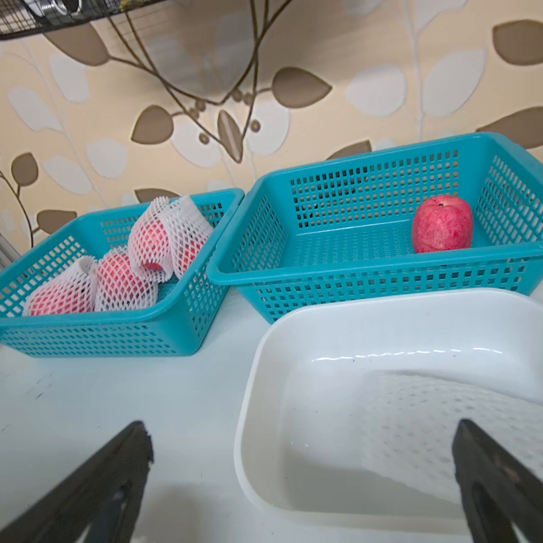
(1) Which sideways error, right or left from the camera's view, does the gripper have when the bare red apple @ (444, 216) is the reference? Answer in JSON.
Solution: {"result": "left"}
(2) If a tag for the gripper must sit beside it facing the bare red apple, should it go on the gripper's left or right side? Answer in JSON.
Solution: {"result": "right"}
